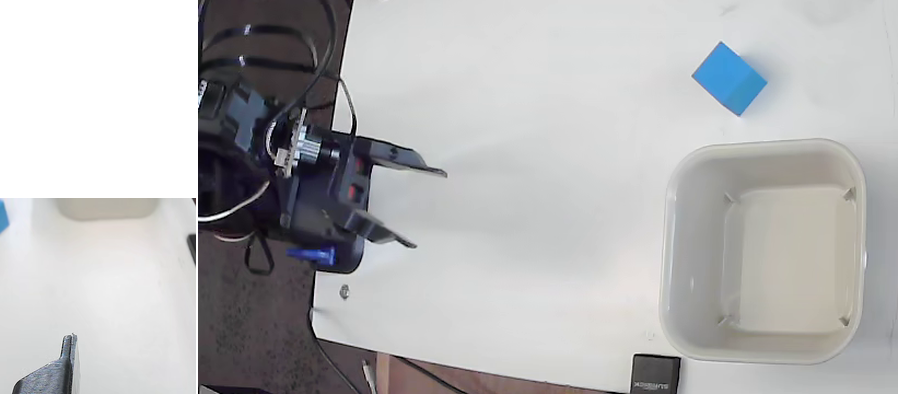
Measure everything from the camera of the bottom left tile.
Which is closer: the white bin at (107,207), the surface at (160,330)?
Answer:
Closer: the surface at (160,330)
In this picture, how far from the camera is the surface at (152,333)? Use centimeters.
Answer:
It's about 31.3 centimeters away.
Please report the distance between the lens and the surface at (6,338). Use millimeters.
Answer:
Its depth is about 299 millimeters.
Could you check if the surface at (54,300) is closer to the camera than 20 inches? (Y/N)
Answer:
Y.
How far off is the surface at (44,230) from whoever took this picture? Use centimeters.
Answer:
37.3 centimeters, roughly.
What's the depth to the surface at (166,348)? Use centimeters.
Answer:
30.5 centimeters.
